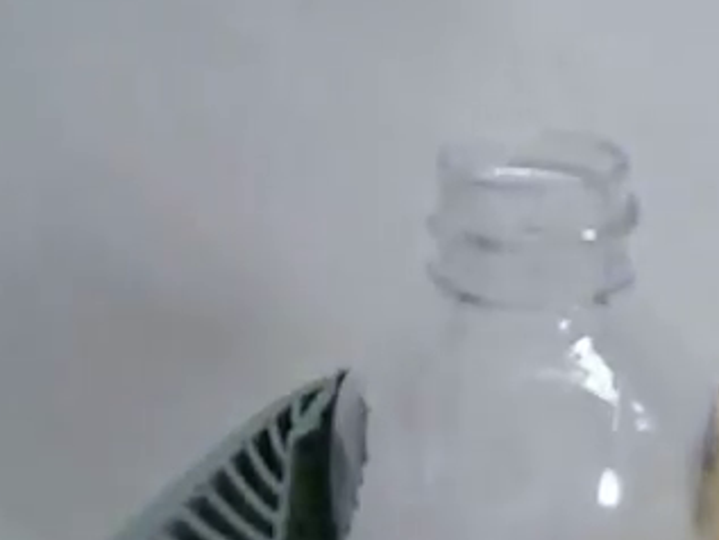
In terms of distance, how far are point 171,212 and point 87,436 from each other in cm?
5.2

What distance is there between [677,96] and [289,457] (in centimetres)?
12.4

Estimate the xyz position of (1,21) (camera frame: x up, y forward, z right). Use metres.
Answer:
(0.052, 0.225, -0.074)

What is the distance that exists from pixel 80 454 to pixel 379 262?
0.257 feet

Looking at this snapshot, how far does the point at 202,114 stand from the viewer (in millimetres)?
218

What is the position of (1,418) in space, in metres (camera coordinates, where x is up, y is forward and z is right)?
(-0.032, 0.233, -0.077)

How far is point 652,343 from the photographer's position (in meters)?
0.204

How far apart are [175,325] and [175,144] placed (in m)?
0.038

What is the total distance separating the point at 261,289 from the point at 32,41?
7.0 cm

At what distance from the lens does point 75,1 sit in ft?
0.725

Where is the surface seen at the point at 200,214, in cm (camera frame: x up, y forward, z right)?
(1.2, 22.0, -3.3)

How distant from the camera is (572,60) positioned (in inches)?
7.93

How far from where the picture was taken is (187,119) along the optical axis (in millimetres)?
219

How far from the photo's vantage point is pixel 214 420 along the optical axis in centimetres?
22.4

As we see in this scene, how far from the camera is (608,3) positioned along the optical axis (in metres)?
0.199

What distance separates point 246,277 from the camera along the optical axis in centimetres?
21.9

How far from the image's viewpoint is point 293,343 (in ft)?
0.718

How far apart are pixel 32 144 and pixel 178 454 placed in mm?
73
